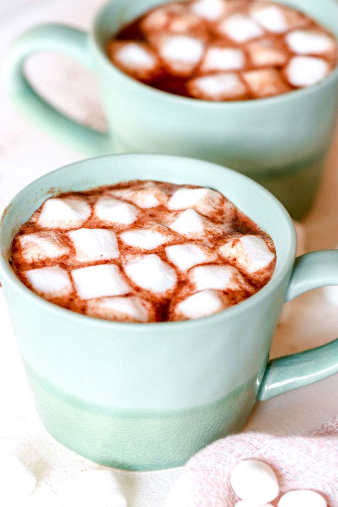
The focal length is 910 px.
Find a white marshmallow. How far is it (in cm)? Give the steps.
Location: (118, 309)
Edge pixels: (86, 306), (148, 311)
Size in pixels = sqrt((148 - 86)^2 + (311 - 306)^2) = 62 px
Real size: about 1.9 cm
Depth = focal length * real size / size in pixels = 910 * 1.9 / 62 = 27.9 cm
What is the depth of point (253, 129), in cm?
36.0
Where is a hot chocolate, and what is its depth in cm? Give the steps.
Location: (143, 252)
Edge pixels: (12, 250), (275, 256)
Size in pixels = sqrt((275 - 12)^2 + (256 - 250)^2) = 263 px
Real size: about 8.7 cm
Depth = focal length * real size / size in pixels = 910 * 8.7 / 263 = 30.1 cm
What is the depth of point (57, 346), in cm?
27.5
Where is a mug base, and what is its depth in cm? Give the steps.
Location: (138, 426)
Edge pixels: (43, 423), (239, 428)
Size in pixels = sqrt((239 - 43)^2 + (428 - 423)^2) = 196 px
Real size: about 6.4 cm
Depth = focal length * real size / size in pixels = 910 * 6.4 / 196 = 29.7 cm
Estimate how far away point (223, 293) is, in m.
0.287
